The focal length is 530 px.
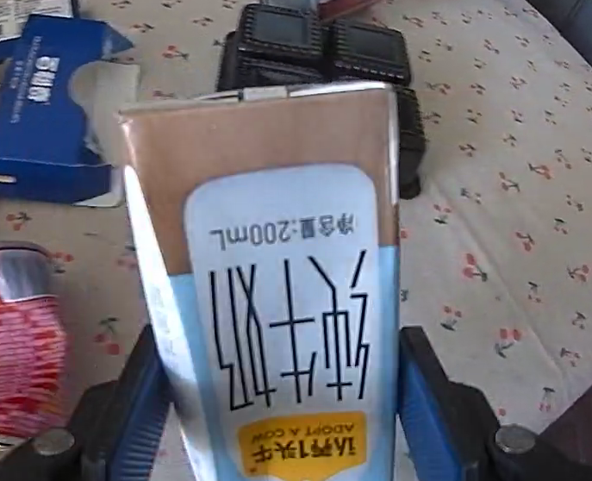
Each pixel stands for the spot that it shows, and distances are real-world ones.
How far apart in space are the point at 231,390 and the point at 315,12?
0.855 ft

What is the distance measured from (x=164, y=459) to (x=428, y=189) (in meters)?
0.192

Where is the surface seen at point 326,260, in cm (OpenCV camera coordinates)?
(0.5, 0.4, 9.5)

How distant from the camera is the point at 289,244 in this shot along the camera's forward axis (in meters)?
0.093

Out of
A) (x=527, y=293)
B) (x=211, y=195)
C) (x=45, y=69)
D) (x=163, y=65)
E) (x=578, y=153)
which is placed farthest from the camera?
(x=578, y=153)

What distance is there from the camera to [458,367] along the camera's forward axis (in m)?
0.230

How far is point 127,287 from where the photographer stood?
233 millimetres

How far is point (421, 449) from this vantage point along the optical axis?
94mm

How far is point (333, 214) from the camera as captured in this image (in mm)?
92

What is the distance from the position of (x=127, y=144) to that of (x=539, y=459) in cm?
8.5

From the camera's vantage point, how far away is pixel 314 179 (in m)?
0.090

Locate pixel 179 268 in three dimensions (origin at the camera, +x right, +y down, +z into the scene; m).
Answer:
(-0.020, 0.005, 0.091)

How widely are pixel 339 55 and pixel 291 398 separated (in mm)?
220

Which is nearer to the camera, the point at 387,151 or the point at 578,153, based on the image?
the point at 387,151

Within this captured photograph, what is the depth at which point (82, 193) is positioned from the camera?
24.4 centimetres

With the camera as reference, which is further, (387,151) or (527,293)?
(527,293)

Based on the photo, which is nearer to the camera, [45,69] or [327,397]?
[327,397]

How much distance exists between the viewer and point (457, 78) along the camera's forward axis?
346 millimetres

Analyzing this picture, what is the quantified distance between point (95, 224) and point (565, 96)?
351 millimetres

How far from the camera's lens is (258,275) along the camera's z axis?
9.4 centimetres

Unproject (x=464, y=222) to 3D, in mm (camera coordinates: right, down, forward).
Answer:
(91, -9, 277)

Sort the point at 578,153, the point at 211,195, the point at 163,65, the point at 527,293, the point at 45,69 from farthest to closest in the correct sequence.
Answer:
1. the point at 578,153
2. the point at 163,65
3. the point at 527,293
4. the point at 45,69
5. the point at 211,195

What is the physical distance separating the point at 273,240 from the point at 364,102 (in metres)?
0.028
